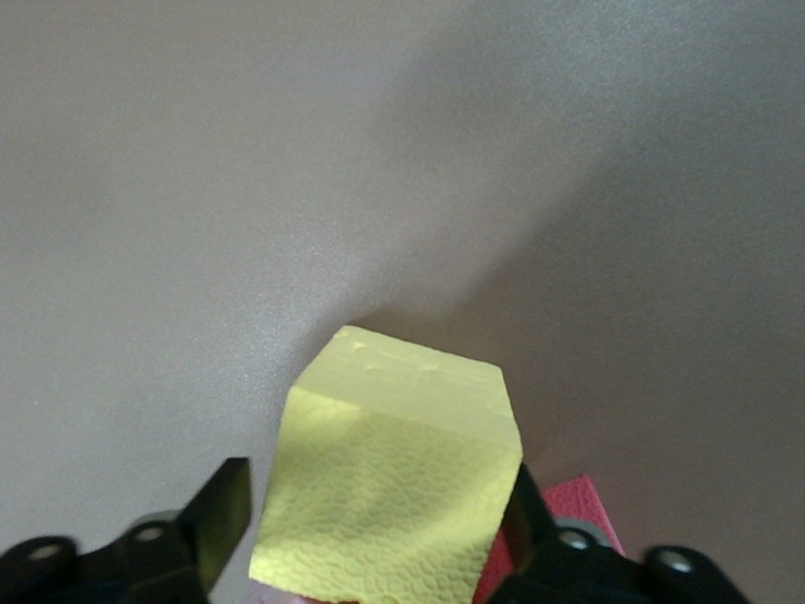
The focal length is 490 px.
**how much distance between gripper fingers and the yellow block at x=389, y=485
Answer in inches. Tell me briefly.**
That's about 1.8 inches.

